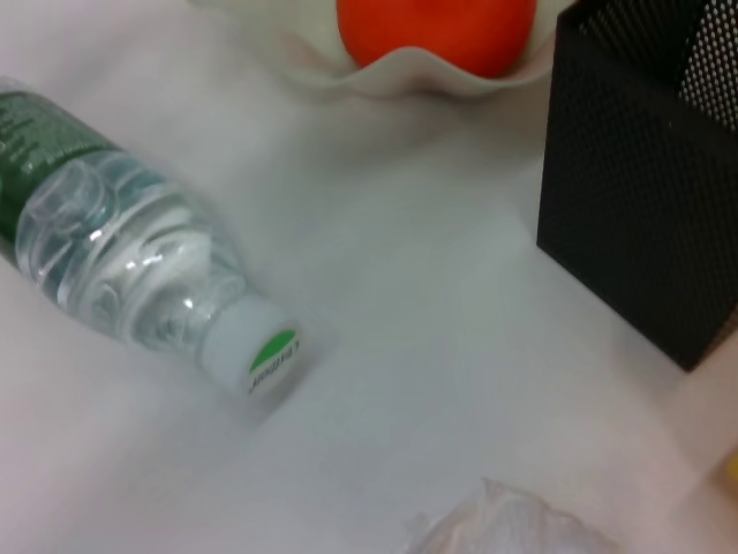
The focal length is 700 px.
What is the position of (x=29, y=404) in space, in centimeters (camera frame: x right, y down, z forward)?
(-13.4, 4.9, 27.2)

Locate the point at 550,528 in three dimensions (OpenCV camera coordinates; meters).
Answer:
(0.055, 0.079, 0.224)

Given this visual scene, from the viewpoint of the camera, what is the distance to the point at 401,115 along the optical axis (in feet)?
1.01

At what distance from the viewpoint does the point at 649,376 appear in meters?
0.24

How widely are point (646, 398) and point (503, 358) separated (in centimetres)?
4.9

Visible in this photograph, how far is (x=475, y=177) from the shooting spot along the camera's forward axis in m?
0.29

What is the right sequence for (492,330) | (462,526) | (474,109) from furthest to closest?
(474,109) → (492,330) → (462,526)

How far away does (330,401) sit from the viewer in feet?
0.83

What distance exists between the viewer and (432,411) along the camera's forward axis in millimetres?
246

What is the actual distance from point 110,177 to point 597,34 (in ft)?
0.55

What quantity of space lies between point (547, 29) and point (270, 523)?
230mm

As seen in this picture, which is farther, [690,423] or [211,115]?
[211,115]

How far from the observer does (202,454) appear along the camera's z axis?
0.827 ft

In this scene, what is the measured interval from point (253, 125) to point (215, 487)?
0.527 feet

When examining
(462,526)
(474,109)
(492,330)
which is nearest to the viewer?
(462,526)

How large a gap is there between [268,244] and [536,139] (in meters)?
0.12

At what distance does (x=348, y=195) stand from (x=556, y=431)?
126mm

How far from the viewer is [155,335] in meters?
0.24

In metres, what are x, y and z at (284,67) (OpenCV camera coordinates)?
(-0.040, -0.092, 0.306)

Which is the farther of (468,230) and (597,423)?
(468,230)

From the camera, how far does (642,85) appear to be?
0.16 meters

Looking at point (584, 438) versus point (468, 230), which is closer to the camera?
point (584, 438)

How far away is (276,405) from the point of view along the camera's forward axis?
256mm
